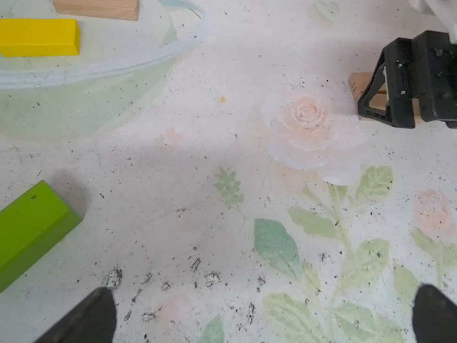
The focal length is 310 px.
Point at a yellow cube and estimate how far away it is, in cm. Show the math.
Position in the image: (27, 37)
Endpoints: (37, 19), (37, 56)
Span in pixels = 56 − 19 = 37 px
Actual span ≈ 3.2 cm
Distance = focal length × actual span / span in pixels = 310 × 3.2 / 37 = 26.8 cm
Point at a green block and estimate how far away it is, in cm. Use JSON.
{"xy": [5, 246], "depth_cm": 18.8}
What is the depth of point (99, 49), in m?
0.300
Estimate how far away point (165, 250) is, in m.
0.233
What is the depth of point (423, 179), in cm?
31.4
